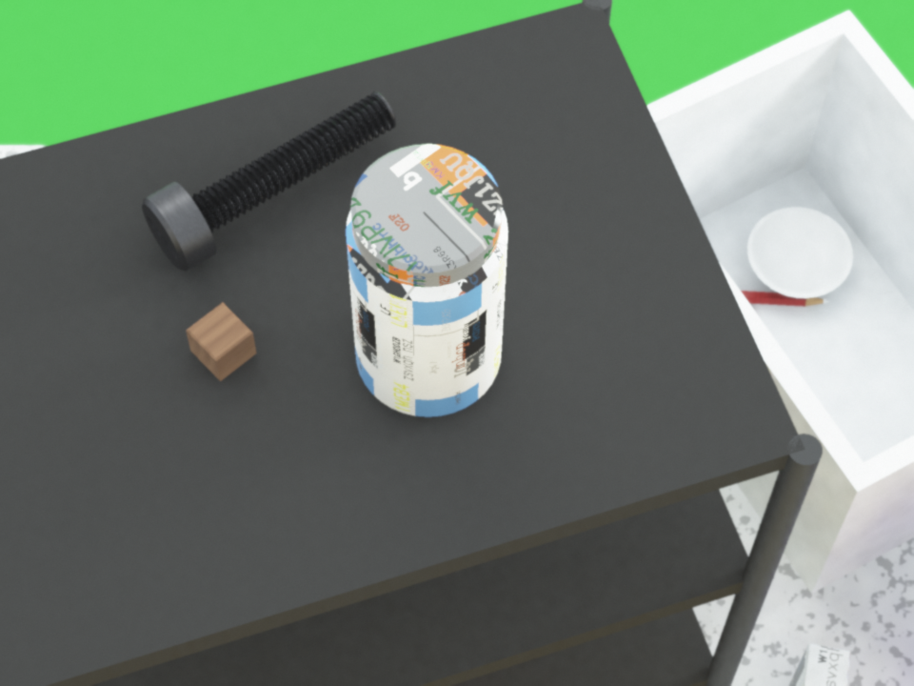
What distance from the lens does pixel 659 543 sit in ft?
3.377

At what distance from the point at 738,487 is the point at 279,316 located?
56.4 cm

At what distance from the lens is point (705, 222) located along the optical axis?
4.899ft

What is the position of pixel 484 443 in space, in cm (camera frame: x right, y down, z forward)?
(1.2, 4.4, 88.7)

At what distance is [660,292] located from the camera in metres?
0.923

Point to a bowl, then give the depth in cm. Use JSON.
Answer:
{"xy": [800, 252], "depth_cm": 147.1}

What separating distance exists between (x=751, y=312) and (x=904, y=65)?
140.3 cm

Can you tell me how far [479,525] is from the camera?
86.8cm

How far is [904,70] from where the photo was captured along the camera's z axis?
2.569 meters

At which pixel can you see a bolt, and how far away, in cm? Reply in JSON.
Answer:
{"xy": [258, 181], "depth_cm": 92.1}

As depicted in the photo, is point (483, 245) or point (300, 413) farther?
point (300, 413)

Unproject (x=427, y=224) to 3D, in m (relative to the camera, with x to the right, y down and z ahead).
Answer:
(-0.012, -0.046, 0.788)

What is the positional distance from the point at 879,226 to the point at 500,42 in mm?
544

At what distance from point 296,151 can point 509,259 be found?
0.361 feet

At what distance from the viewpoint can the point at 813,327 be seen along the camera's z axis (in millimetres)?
1452

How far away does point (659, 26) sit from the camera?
2599 millimetres

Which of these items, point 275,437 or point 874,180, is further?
point 874,180

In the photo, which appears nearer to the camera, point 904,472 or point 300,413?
point 300,413

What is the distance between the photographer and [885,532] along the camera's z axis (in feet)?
4.350
